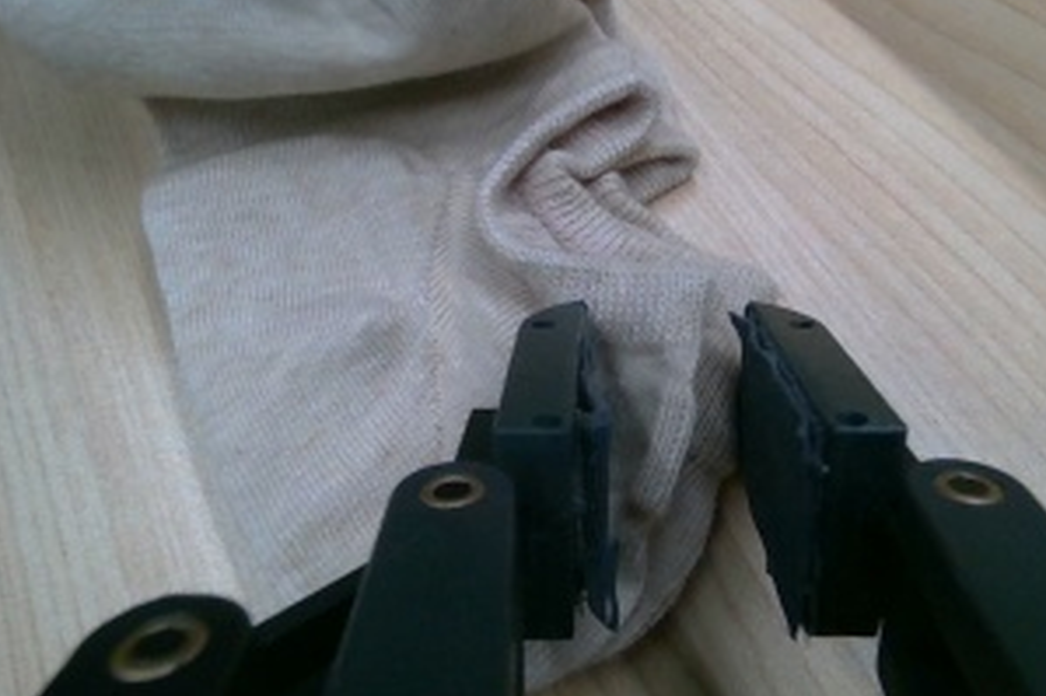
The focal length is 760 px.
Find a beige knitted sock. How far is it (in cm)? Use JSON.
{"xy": [376, 215], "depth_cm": 11.8}
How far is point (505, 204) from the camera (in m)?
0.11
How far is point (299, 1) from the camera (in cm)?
10.5
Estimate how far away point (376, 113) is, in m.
0.13
